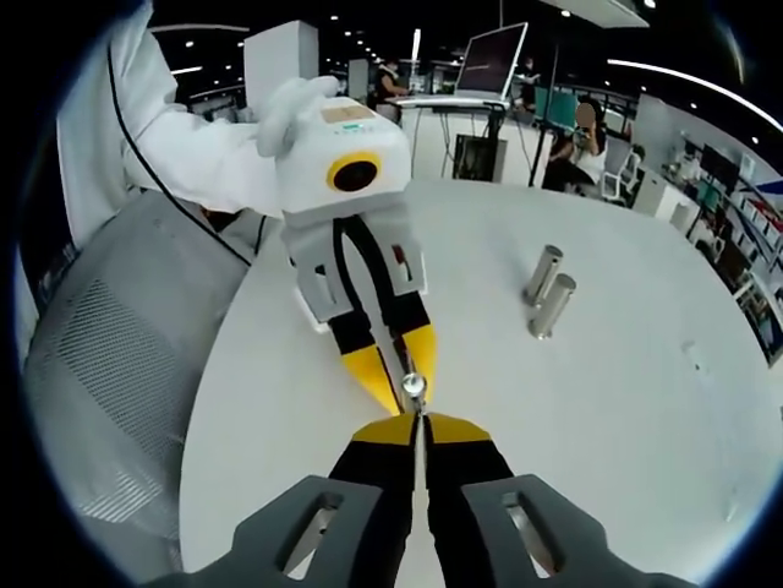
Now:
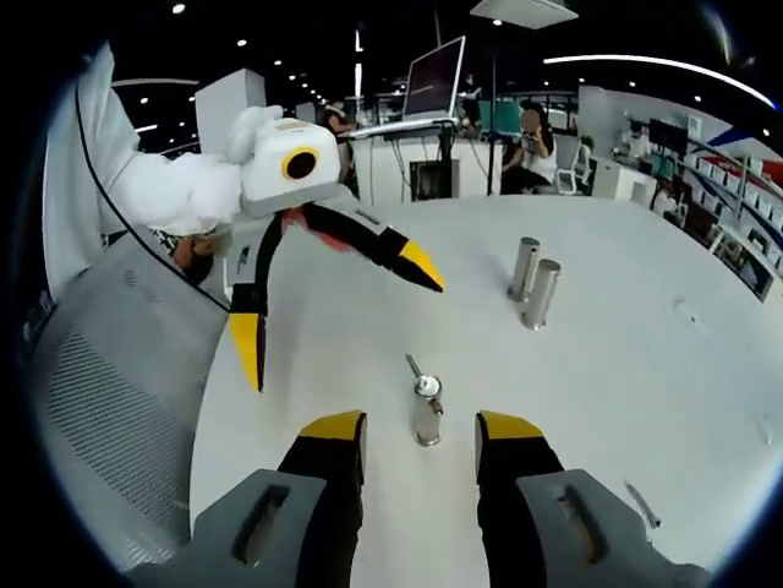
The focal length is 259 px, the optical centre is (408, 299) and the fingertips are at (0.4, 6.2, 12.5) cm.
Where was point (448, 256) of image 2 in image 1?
[473, 243]
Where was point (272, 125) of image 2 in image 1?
[319, 108]
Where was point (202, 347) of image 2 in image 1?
[220, 291]
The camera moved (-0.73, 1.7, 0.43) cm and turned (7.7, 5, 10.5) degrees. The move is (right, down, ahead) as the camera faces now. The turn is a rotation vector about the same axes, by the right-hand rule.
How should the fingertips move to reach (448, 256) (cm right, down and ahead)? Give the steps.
Match in image 1: (473, 243)
Lens distortion: too large to triangulate
Depth by eye ≈ 33.4 cm
Right of the camera ≈ 5.3 cm
Down from the camera ≈ -5.6 cm
Offset = (right, down, depth) - fingertips = (5.3, -5.6, 33.4) - (0.4, 6.2, 12.5) = (4.9, -11.8, 20.9) cm
Between the fingers? no
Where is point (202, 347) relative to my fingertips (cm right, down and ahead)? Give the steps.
Match in image 1: (220, 291)
Lens distortion: too large to triangulate
Depth by eye ≈ 21.5 cm
Right of the camera ≈ -22.6 cm
Down from the camera ≈ 5.3 cm
Offset = (right, down, depth) - fingertips = (-22.6, 5.3, 21.5) - (0.4, 6.2, 12.5) = (-23.0, -0.9, 9.0) cm
Between the fingers? no
